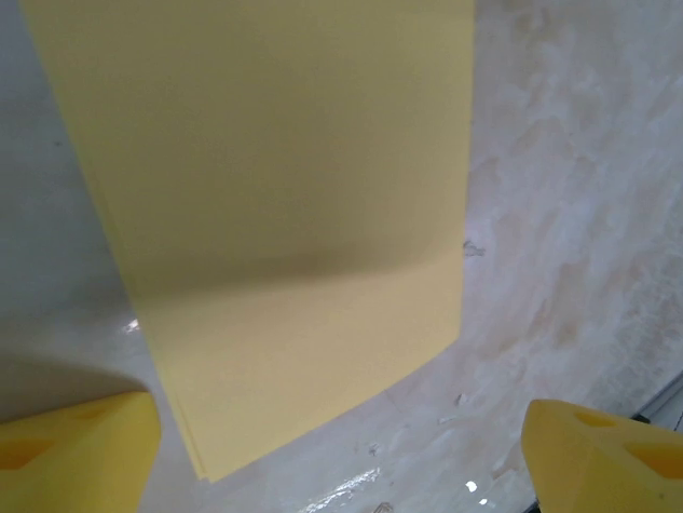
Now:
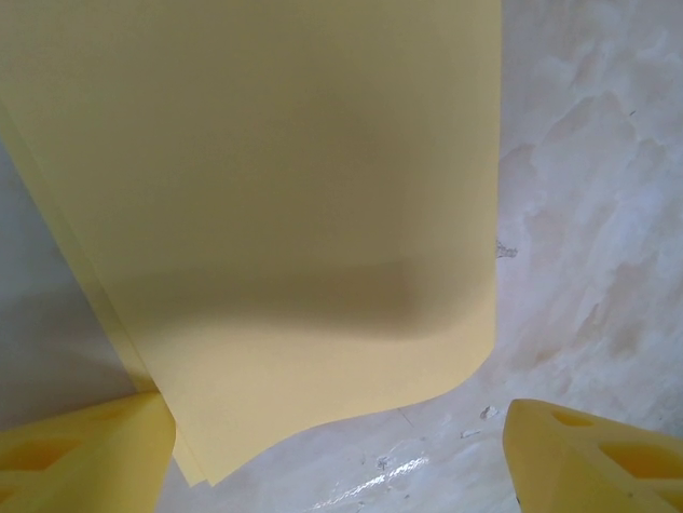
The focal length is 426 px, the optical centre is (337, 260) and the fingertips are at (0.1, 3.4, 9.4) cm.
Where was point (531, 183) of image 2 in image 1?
[496, 190]
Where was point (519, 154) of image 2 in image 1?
[487, 166]
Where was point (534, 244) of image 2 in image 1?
[498, 245]
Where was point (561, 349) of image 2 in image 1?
[518, 340]
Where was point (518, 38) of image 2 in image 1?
[487, 69]
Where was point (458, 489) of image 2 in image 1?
[433, 476]
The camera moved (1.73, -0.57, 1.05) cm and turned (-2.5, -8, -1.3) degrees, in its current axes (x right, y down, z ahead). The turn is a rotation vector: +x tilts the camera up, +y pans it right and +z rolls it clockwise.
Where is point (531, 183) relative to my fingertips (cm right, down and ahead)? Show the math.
Match in image 1: (496, 190)
Lens distortion: small
Corrected for the turn = (496, 190) rotated by (2.5, 8, 1.3) degrees = (572, 170)
Shift in x = 572 − 531 = 41 px
Pixels from centre = 572 − 337 = 235 px
Depth = (focal length × move right − pixels from centre × move ahead) / shift = (426 × 1.73 − 235 × 1.05) / 41 = (736.98 − 246.75) / 41 = 490.23 / 41 = 12.0 cm
Right of the camera = (x − centre x) × depth / focal length = (531 − 337) × 12.0 / 426 = 5.5 cm
Down from the camera = (y − centre y) × depth / focal length = (183 − 260) × 12.0 / 426 = -2.2 cm
From the fingertips = (right, down, depth) − fingertips = (5.5, -2.2, 12.0) − (0.1, 3.4, 9.4) = (5.4, -5.6, 2.6) cm
Would the fingertips close on that exact spot? no
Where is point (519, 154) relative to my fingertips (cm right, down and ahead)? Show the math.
Match in image 1: (487, 166)
Lens distortion: small
Corrected for the turn = (487, 166) rotated by (2.5, 8, 1.3) degrees = (562, 144)
Shift in x = 562 − 519 = 43 px
Pixels from centre = 562 − 337 = 225 px
Depth = (focal length × move right − pixels from centre × move ahead) / shift = (426 × 1.73 − 225 × 1.05) / 43 = (736.98 − 236.25) / 43 = 500.73 / 43 = 11.6 cm
Right of the camera = (x − centre x) × depth / focal length = (519 − 337) × 11.6 / 426 = 5.0 cm
Down from the camera = (y − centre y) × depth / focal length = (154 − 260) × 11.6 / 426 = -2.9 cm
From the fingertips = (right, down, depth) − fingertips = (5.0, -2.9, 11.6) − (0.1, 3.4, 9.4) = (4.9, -6.3, 2.2) cm
Would the fingertips close on that exact spot? no
